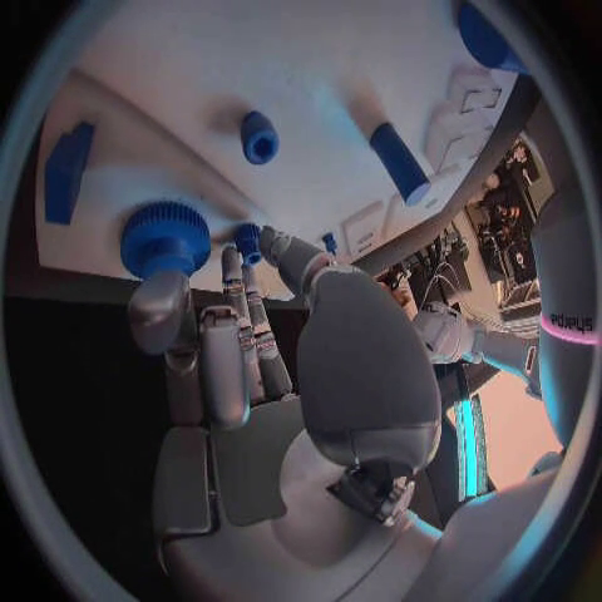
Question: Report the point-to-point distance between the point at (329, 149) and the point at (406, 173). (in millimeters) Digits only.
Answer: 43

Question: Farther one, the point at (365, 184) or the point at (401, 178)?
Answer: point at (365, 184)

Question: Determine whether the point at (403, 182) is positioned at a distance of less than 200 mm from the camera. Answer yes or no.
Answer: Yes

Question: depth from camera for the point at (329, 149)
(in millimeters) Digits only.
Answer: 80

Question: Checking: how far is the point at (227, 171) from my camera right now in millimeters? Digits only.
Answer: 68

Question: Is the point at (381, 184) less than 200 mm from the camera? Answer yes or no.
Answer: Yes

